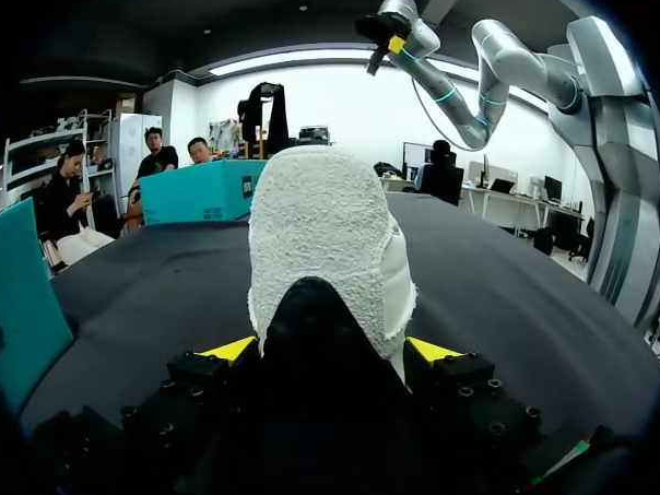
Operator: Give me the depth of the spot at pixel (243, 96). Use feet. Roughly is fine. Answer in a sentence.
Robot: I'd estimate 9 ft.
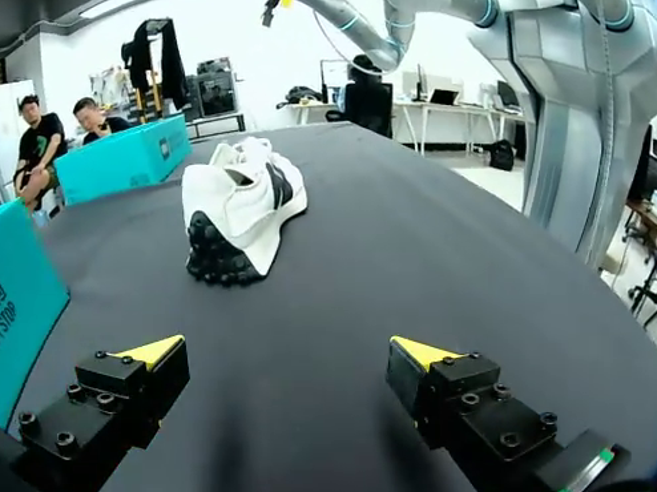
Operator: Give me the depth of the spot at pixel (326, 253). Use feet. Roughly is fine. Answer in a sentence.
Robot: I'd estimate 1 ft.
